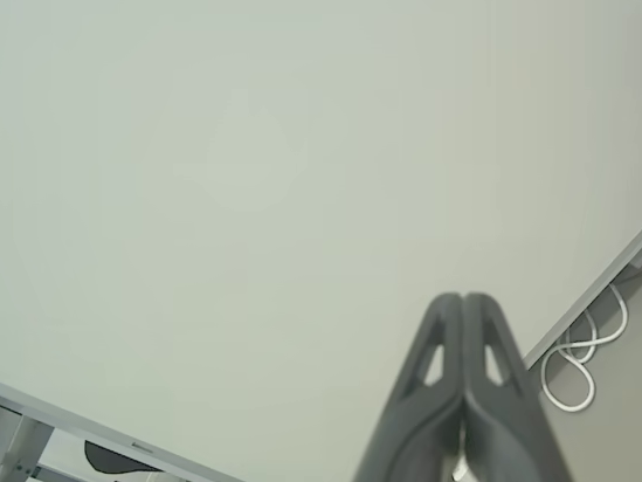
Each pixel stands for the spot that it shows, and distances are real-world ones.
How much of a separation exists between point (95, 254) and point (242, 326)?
209 millimetres

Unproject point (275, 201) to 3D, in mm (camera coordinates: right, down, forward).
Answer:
(-55, -49, 777)

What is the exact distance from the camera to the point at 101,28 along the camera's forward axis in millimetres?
714

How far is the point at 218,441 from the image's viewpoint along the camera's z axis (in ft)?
3.205

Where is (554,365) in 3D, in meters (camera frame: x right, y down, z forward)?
(0.380, 0.206, 0.883)

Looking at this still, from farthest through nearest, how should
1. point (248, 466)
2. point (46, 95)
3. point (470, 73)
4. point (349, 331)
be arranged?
point (248, 466) > point (349, 331) > point (46, 95) > point (470, 73)

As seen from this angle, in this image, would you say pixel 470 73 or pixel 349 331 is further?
pixel 349 331

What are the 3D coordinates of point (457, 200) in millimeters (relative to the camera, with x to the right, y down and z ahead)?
(176, -54, 740)

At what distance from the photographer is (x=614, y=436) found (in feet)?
2.225

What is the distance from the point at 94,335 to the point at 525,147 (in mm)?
658

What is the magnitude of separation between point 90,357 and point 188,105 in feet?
1.368

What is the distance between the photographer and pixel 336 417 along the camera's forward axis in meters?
0.927

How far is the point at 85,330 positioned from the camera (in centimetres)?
90.3

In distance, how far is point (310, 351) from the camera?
2.871ft

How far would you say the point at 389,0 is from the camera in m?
0.653

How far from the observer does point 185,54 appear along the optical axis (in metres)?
0.712

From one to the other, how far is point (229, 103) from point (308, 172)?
0.387ft

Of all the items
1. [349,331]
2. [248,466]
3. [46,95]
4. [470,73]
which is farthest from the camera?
[248,466]

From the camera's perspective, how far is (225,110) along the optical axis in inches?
28.90

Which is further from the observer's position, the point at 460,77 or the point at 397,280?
the point at 397,280

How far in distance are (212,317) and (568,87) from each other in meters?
0.576

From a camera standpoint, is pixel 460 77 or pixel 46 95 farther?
pixel 46 95

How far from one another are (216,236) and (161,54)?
22.8cm
